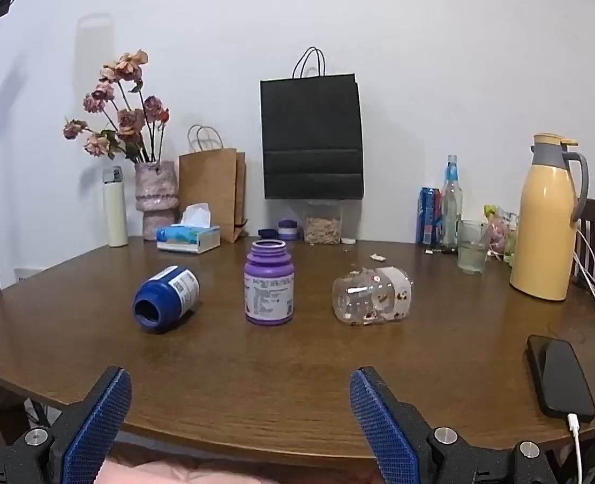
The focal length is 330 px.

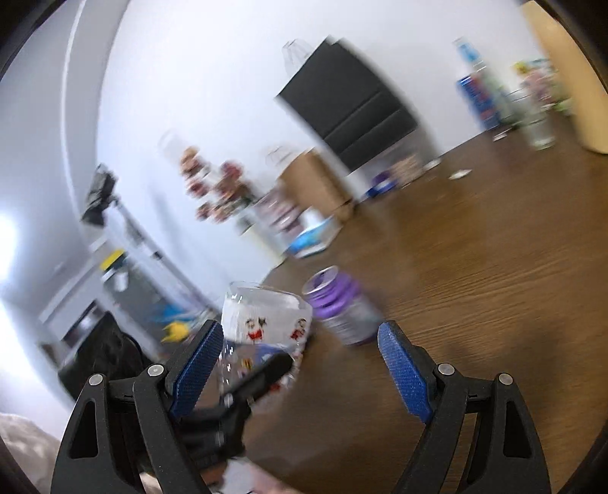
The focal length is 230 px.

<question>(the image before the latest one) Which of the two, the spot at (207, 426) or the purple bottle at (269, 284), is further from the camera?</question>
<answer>When the spot at (207, 426) and the purple bottle at (269, 284) are compared by camera distance, the farther is the purple bottle at (269, 284).</answer>
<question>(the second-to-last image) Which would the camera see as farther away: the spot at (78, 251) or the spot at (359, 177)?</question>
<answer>Between the spot at (78, 251) and the spot at (359, 177), the greater distance from the camera belongs to the spot at (78, 251).</answer>
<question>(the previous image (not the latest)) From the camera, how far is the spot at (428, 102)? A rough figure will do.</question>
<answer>The picture puts the spot at (428, 102) at a depth of 0.86 m.</answer>
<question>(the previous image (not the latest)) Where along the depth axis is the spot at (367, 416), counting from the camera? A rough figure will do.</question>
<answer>Relative to the camera, the spot at (367, 416) sits at a depth of 0.10 m.</answer>
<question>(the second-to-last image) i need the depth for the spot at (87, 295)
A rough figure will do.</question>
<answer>From where the picture was taken, the spot at (87, 295) is about 0.48 m away.</answer>
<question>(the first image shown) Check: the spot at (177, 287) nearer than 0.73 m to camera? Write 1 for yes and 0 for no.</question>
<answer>1</answer>
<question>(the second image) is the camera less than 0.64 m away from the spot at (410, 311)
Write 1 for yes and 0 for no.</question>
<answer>1</answer>
